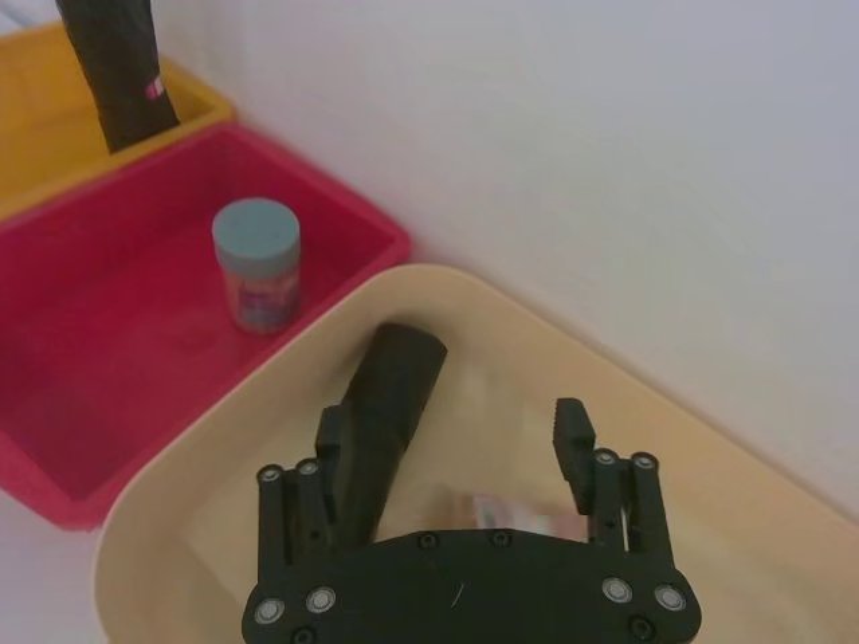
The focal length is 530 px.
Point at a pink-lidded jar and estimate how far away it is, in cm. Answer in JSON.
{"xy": [503, 514], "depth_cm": 29.8}
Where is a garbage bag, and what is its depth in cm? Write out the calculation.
Pixel: (113, 61)
Edge pixels: (84, 76), (158, 50)
Size in pixels = √((158 - 84)² + (76 - 50)²) = 78 px
True size ≈ 4.7 cm
Distance = focal length × true size / size in pixels = 530 × 4.7 / 78 = 31.9 cm
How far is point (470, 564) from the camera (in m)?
0.111
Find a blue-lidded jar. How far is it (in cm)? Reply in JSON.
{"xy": [262, 262], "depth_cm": 29.5}
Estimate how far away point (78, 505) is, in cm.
21.5
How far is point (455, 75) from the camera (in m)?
0.277
